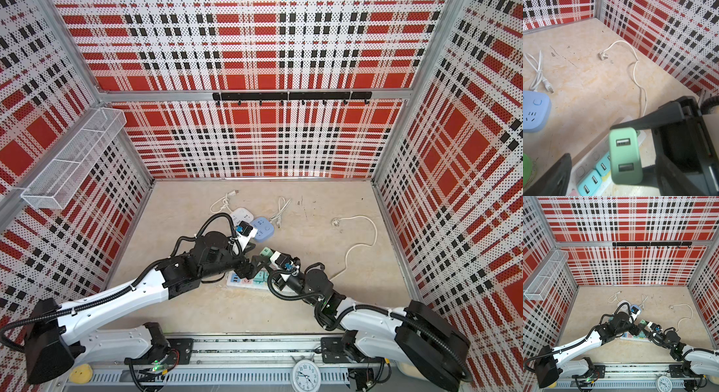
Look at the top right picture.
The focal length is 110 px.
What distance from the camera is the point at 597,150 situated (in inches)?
10.33

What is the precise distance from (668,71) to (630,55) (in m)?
0.245

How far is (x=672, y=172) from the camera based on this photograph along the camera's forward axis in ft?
0.240

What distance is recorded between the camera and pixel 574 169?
23.0 cm

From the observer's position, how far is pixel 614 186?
0.862 ft

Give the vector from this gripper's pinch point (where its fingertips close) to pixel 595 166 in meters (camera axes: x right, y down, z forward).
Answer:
(-0.042, 0.073, 0.114)

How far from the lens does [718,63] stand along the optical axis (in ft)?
1.648

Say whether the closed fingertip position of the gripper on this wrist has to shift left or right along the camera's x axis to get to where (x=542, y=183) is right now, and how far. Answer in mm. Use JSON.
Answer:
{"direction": "left", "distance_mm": 37}

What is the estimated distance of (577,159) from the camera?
26.5cm

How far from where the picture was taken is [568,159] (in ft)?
0.284

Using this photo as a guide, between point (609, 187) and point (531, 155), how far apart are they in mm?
193

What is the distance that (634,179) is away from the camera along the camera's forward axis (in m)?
0.096

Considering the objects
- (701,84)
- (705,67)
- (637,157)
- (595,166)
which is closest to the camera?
(637,157)

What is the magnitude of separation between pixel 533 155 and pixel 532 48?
1.183 feet

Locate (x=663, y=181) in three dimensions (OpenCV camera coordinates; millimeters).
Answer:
(31, 57, 83)

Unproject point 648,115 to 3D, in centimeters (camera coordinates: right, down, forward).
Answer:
(3.0, 1.8, 12.5)

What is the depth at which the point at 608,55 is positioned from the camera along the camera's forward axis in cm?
50.8

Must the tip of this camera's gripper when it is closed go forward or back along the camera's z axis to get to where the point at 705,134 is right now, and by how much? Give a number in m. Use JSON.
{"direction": "forward", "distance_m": 0.029}

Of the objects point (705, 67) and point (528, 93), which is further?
point (705, 67)

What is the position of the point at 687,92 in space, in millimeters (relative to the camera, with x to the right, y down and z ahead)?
(311, -25, 540)

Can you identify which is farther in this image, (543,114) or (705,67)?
(705,67)

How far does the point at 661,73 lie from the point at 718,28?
24.7 centimetres

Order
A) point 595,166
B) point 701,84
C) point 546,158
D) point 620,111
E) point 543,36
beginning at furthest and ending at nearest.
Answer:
point 701,84 → point 543,36 → point 620,111 → point 546,158 → point 595,166

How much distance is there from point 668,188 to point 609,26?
80.8 centimetres

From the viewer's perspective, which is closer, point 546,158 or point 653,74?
point 546,158

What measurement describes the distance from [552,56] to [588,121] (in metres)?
0.287

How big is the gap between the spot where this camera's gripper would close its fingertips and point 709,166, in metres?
0.092
